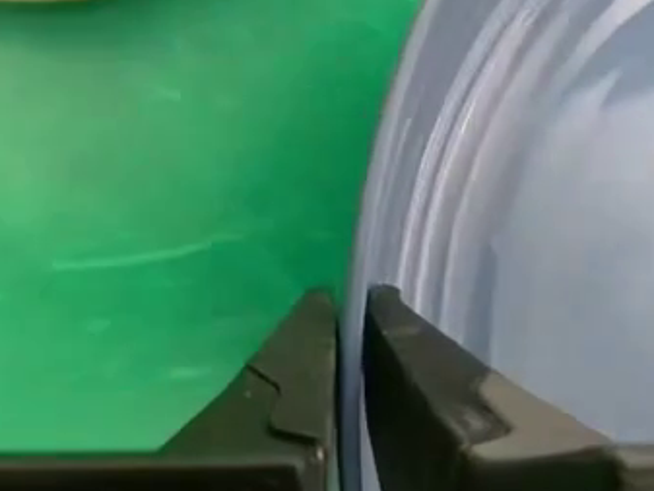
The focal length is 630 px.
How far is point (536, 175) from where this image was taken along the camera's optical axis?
0.450 feet

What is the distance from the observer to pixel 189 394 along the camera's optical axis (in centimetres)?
15.5

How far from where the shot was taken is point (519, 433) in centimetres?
6.2

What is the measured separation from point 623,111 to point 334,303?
0.09 meters

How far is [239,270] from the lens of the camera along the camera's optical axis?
15.4 centimetres

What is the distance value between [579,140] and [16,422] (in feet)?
0.48

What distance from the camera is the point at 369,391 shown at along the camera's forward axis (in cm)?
9.5

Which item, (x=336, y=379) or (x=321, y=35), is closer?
(x=336, y=379)

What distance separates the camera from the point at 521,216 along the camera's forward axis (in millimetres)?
137

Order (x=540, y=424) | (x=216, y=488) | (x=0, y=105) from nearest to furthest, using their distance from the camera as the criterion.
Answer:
(x=216, y=488), (x=540, y=424), (x=0, y=105)

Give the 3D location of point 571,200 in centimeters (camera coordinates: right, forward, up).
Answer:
(5.3, 13.9, 1.0)

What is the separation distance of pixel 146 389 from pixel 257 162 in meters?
0.06

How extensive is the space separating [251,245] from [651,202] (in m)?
0.09

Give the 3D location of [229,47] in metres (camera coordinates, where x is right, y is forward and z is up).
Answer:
(-0.023, 0.148, 0.047)

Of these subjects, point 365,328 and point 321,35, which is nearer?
point 365,328

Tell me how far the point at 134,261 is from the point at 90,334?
0.067ft

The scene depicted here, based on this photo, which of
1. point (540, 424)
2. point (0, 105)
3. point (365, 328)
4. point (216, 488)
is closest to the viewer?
point (216, 488)

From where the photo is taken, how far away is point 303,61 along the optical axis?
0.15 m

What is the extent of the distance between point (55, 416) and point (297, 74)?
0.10m

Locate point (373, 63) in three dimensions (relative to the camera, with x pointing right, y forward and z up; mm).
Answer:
(11, 155, 45)

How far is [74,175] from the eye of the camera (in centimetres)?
14.5

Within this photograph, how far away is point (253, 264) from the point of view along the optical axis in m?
0.15
